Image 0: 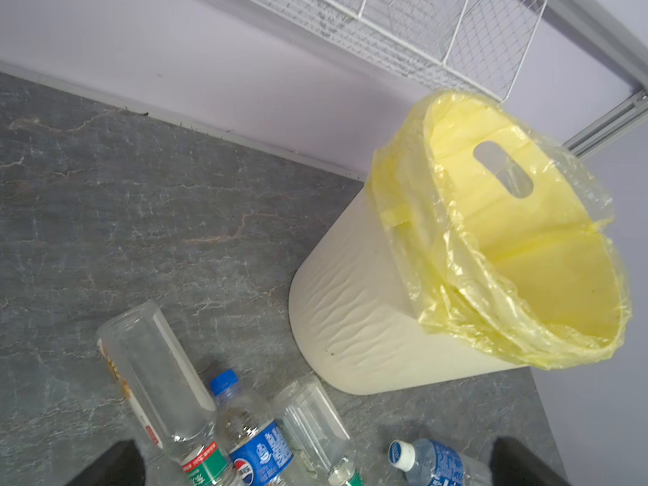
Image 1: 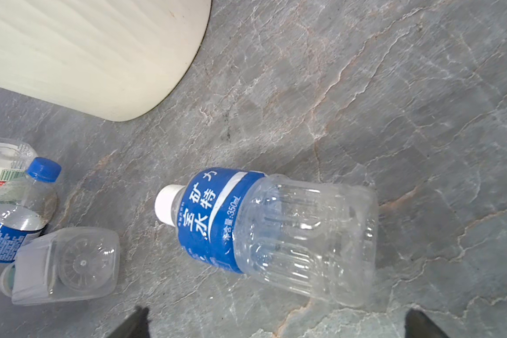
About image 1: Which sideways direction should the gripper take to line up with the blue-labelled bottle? left
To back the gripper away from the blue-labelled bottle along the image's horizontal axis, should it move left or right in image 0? left
